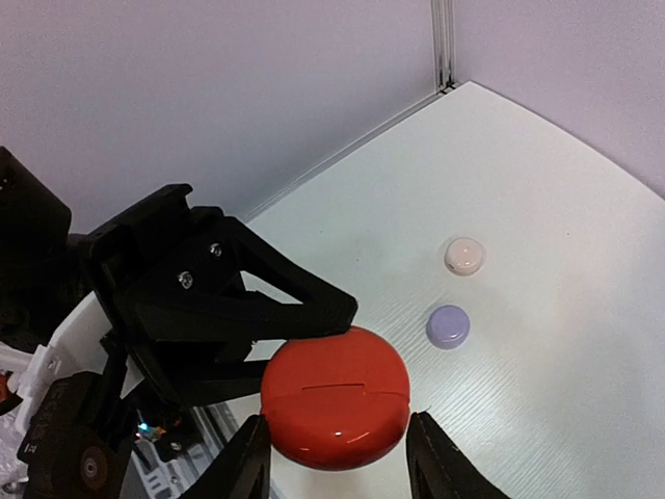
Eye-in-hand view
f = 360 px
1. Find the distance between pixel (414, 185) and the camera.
20.8 in.
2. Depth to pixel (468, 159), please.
I'd say 21.1 in.
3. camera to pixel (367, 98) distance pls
Somewhere near 25.0 in.
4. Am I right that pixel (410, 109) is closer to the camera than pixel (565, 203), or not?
no
